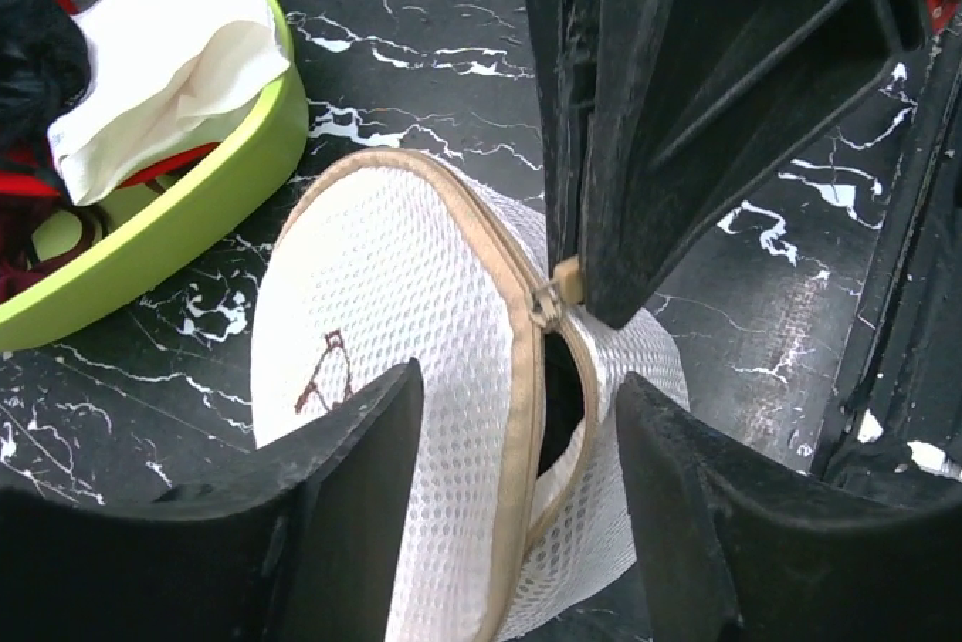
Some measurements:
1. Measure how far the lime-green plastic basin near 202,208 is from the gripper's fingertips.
Distance from the fingertips to the lime-green plastic basin near 202,208: 231 millimetres.
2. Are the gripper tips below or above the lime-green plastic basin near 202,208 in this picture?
In the picture, the gripper tips are below the lime-green plastic basin near 202,208.
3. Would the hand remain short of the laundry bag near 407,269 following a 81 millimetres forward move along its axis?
No.
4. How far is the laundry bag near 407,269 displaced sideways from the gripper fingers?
The lateral offset of the laundry bag near 407,269 from the gripper fingertips is 30 millimetres to the left.
